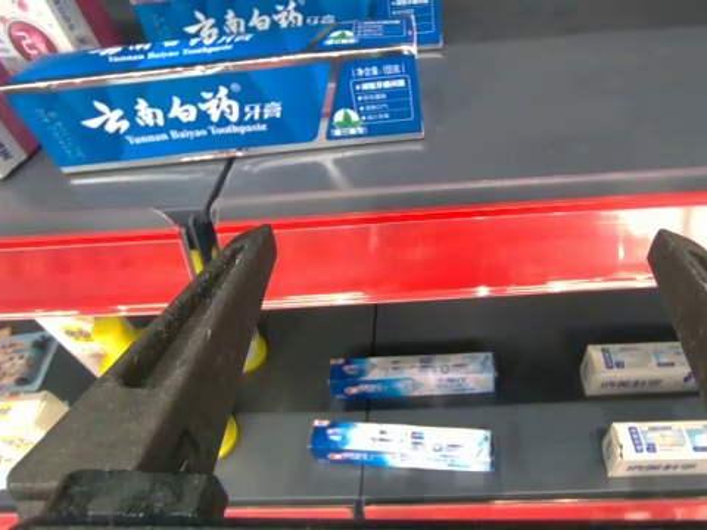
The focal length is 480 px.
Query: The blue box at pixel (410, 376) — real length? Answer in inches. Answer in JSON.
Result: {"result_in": 8.2}
